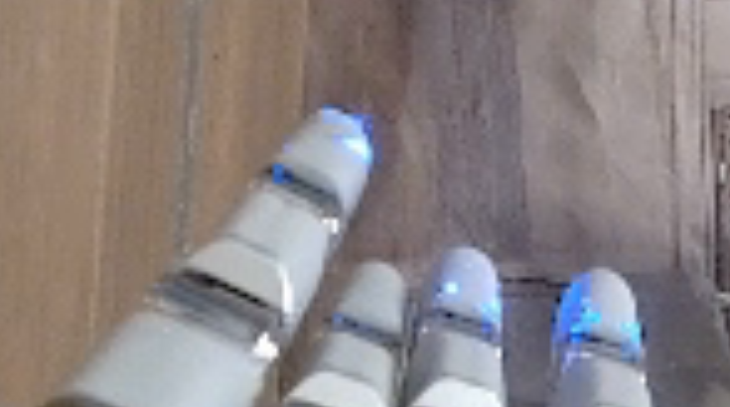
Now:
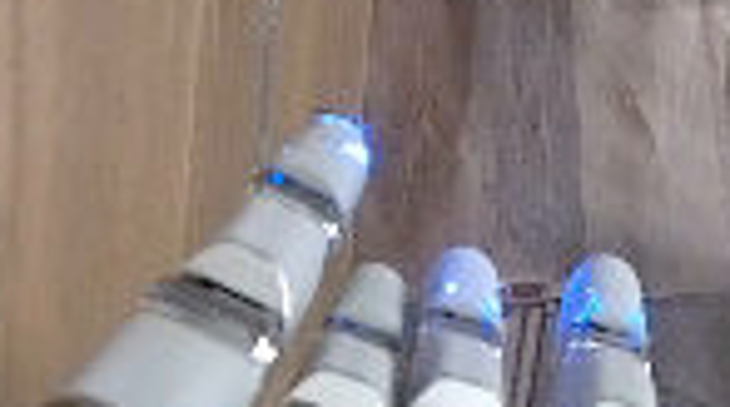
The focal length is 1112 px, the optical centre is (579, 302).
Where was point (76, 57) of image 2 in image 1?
out of view
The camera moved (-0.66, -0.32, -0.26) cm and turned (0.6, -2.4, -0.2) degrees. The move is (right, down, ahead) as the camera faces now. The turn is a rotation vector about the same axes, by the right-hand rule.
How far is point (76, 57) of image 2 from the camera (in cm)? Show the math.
Same point in image 1: out of view, so can't triangulate
Estimated depth ~ 23.2 cm
